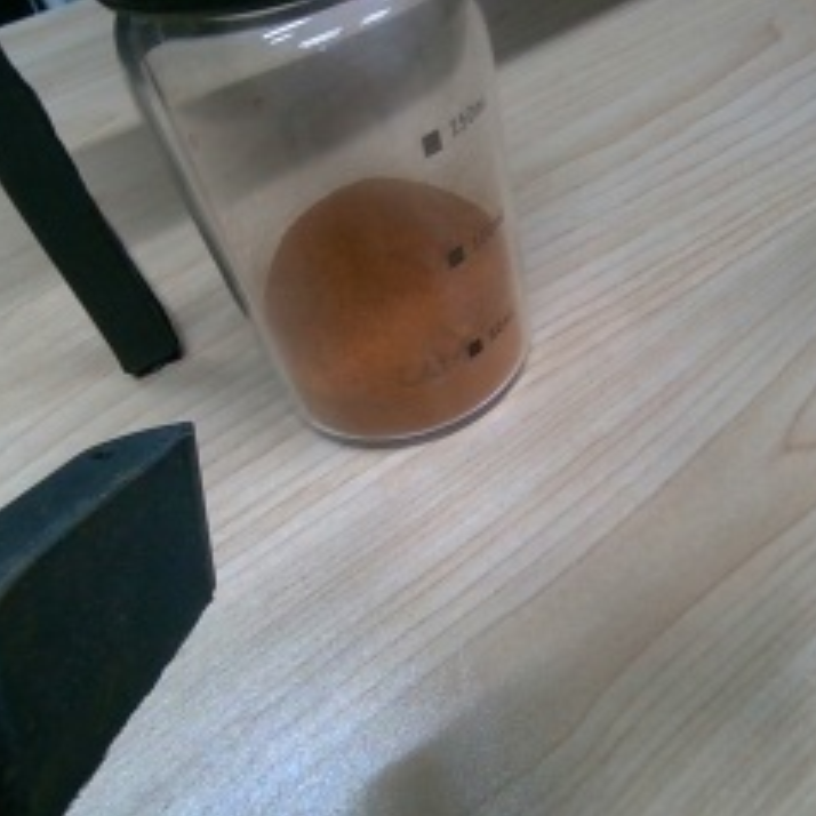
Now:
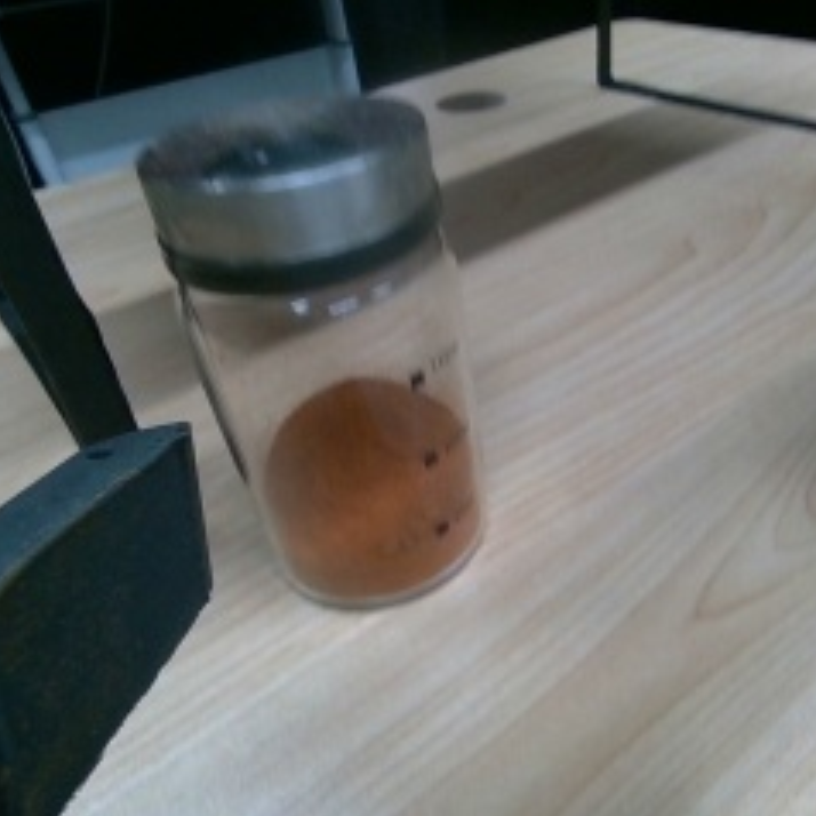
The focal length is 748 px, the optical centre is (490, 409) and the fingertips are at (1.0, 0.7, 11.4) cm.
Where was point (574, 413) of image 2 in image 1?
[632, 224]
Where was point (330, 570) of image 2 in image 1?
[347, 403]
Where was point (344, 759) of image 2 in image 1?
[366, 611]
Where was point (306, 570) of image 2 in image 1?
[320, 404]
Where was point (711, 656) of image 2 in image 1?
[804, 494]
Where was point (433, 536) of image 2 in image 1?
[464, 357]
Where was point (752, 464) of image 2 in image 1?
out of view
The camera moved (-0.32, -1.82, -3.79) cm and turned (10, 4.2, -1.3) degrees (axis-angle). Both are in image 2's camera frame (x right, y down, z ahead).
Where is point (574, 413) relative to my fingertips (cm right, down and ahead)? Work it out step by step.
In image 1: (632, 224)
Lens distortion: small
With the camera's turn undone = (632, 224) rotated by (-10, -4.2, 1.3) degrees = (575, 362)
Parallax in y = 362 − 413 = -51 px
Pixels from centre = 362 − 409 = -47 px
Depth = (focal length × move down − pixels from centre × move ahead) / parallax = (748 × (-1.82) − (-47) × (-3.79)) / (-51) = (-1361.36 − 178.13) / (-51) = -1539.49 / (-51) = 30.2 cm
Right of the camera = (x − centre x) × depth / focal length = (574 − 490) × 30.2 / 748 = 3.4 cm
Down from the camera = (y − centre y) × depth / focal length = (413 − 409) × 30.2 / 748 = 0.2 cm
Offset = (right, down, depth) − fingertips = (3.4, 0.2, 30.2) − (1.0, 0.7, 11.4) = (2.4, -0.5, 18.8) cm
Between the fingers? no
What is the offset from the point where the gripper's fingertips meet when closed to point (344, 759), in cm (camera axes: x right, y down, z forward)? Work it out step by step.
In image 1: (366, 611)
Lens distortion: small
With the camera's turn undone = (366, 611) rotated by (-10, -4.2, 1.3) degrees = (292, 760)
Parallax in x = 292 − 344 = -52 px
Pixels from centre = 292 − 490 = -198 px
Depth = (focal length × move right − pixels from centre × move ahead) / parallax = (748 × (-0.32) − (-198) × (-3.79)) / (-52) = (-239.36 − 750.42) / (-52) = -989.78 / (-52) = 19.0 cm
Right of the camera = (x − centre x) × depth / focal length = (344 − 490) × 19.0 / 748 = -3.7 cm
Down from the camera = (y − centre y) × depth / focal length = (759 − 409) × 19.0 / 748 = 8.9 cm
Offset = (right, down, depth) − fingertips = (-3.7, 8.9, 19.0) − (1.0, 0.7, 11.4) = (-4.7, 8.2, 7.6) cm
Between the fingers? no
